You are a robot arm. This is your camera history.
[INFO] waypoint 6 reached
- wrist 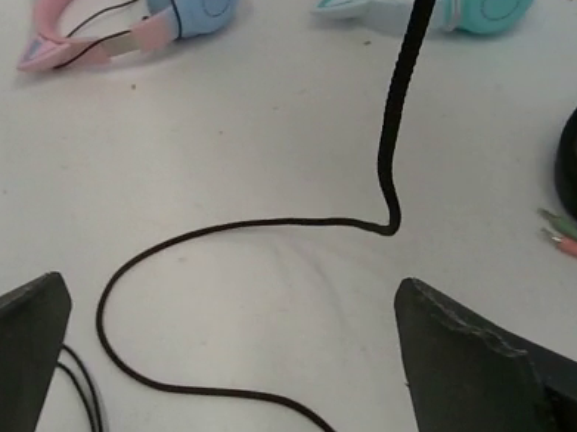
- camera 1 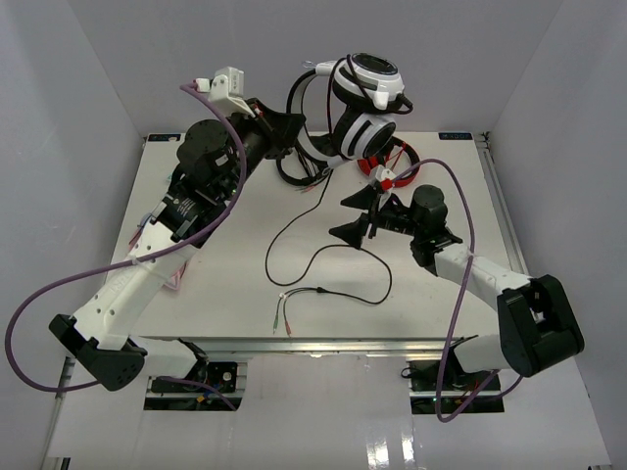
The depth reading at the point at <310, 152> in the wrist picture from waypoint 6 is 46 cm.
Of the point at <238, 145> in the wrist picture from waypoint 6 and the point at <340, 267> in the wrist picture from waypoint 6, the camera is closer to the point at <340, 267> in the wrist picture from waypoint 6.
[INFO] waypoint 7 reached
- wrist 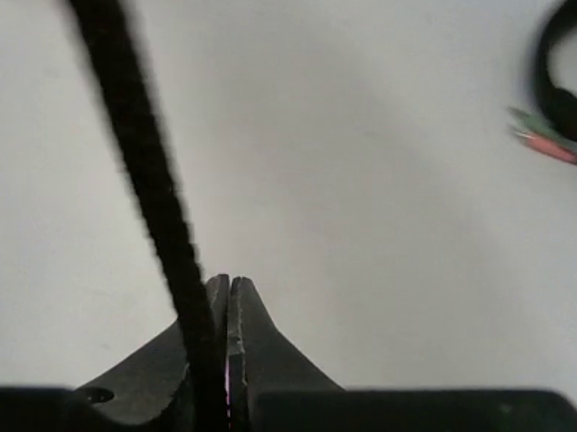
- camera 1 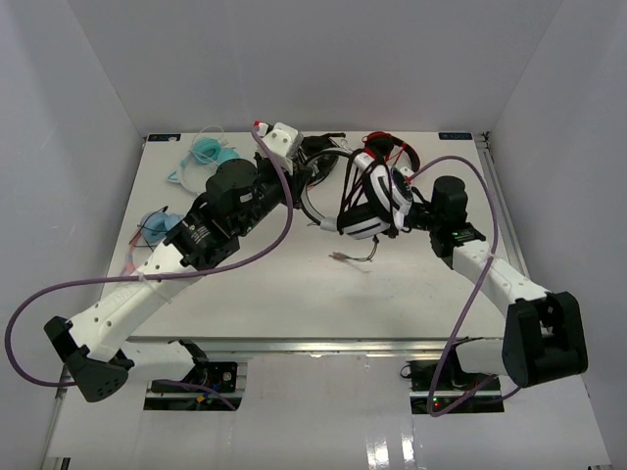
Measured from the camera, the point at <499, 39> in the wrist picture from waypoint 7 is 46 cm away.
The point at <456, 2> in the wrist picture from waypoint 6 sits 49 cm from the camera.
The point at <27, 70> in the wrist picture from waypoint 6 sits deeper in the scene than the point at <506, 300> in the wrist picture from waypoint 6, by 14 cm.
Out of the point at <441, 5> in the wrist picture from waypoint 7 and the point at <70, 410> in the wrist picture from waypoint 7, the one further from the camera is the point at <441, 5> in the wrist picture from waypoint 7.
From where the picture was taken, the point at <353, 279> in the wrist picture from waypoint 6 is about 39 cm away.
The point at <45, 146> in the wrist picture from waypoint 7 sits 43 cm from the camera.
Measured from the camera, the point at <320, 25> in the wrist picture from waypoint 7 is 48 cm away.
